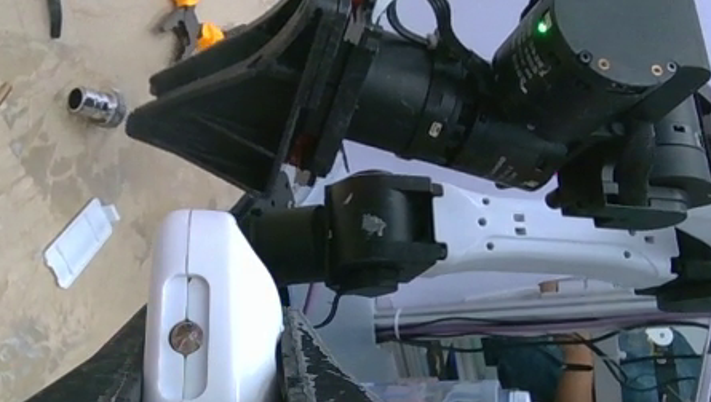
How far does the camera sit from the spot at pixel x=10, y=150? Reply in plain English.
The camera is separated from the spot at pixel x=10, y=150 by 316 millimeters.
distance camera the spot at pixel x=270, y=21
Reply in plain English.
The estimated depth of the spot at pixel x=270, y=21 from the camera is 350 millimeters.
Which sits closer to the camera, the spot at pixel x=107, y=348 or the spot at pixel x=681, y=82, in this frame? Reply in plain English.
Of the spot at pixel x=681, y=82 and the spot at pixel x=107, y=348, the one nearer the lens is the spot at pixel x=107, y=348.
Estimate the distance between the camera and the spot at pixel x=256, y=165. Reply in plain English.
The camera depth at the spot at pixel x=256, y=165 is 333 millimeters.
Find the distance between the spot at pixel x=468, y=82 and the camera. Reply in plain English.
From where the picture was taken, the spot at pixel x=468, y=82 is about 329 millimeters away.
